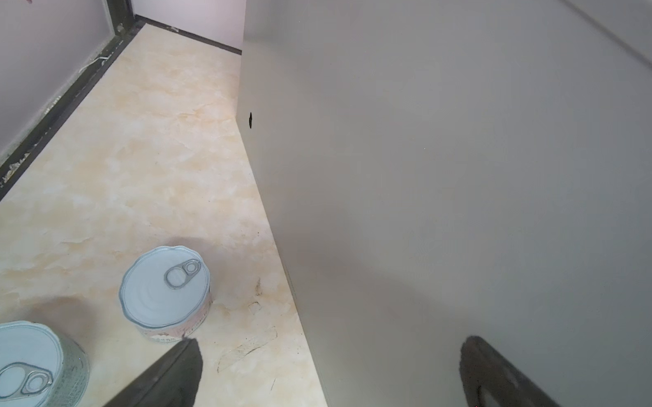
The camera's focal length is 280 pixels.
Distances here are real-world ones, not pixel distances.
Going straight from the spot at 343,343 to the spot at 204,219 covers 235 millimeters.
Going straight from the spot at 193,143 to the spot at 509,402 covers 452 millimeters.
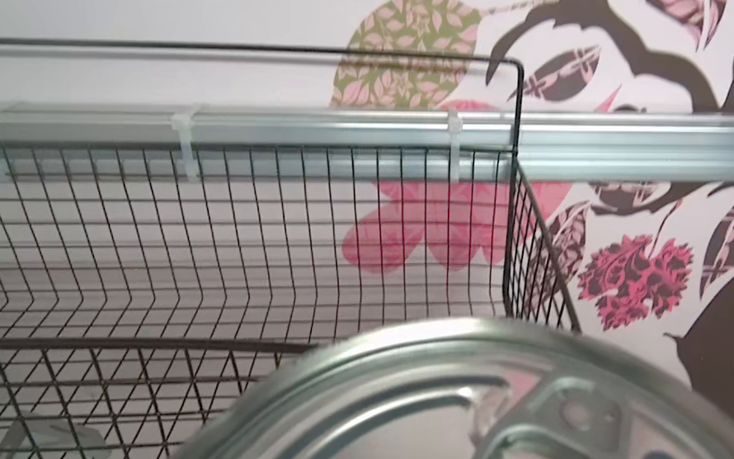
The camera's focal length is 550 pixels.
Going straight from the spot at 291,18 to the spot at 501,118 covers 117 millimeters.
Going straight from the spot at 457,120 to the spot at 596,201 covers 124 millimeters.
